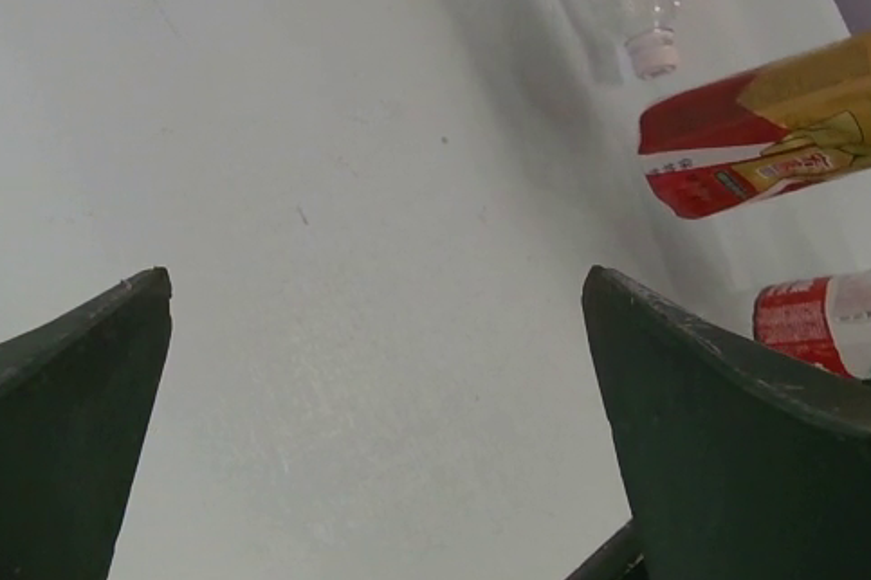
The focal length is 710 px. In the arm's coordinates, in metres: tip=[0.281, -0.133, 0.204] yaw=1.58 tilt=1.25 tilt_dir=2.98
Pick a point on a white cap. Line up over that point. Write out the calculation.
White cap: pixel (653, 51)
Going straight down, the gripper lands at: (188, 360)
Error right in the image ≈ 0.280 m
Error up in the image ≈ 0.210 m
Image right, in the arm's axes = (cos(yaw), sin(yaw)) = (cos(1.58), sin(1.58)) = (-0.009, 1.000)
Image up, in the arm's axes = (-sin(yaw), cos(yaw)) = (-1.000, -0.009)
Move = error right × image right + error up × image up = 0.280 × (-0.009, 1.000) + 0.210 × (-1.000, -0.009) = (-0.213, 0.278) m
Target = tip + move = (0.281, -0.133) + (-0.213, 0.278) = (0.068, 0.145) m
Distance to move = √((-0.213)² + 0.278²) = 0.350 m
Already lined up (within 0.02 m)? 0.350 ≥ 0.02, so no
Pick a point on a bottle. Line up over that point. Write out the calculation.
Bottle: pixel (861, 101)
Going straight down, the gripper lands at: (188, 360)
Error right in the image ≈ 0.262 m
Error up in the image ≈ 0.114 m
Image right, in the arm's axes = (cos(yaw), sin(yaw)) = (cos(1.58), sin(1.58)) = (-0.009, 1.000)
Image up, in the arm's axes = (-sin(yaw), cos(yaw)) = (-1.000, -0.009)
Move = error right × image right + error up × image up = 0.262 × (-0.009, 1.000) + 0.114 × (-1.000, -0.009) = (-0.116, 0.261) m
Target = tip + move = (0.281, -0.133) + (-0.116, 0.261) = (0.165, 0.128) m
Distance to move = √((-0.116)² + 0.261²) = 0.286 m
Already lined up (within 0.02 m)? 0.286 ≥ 0.02, so no
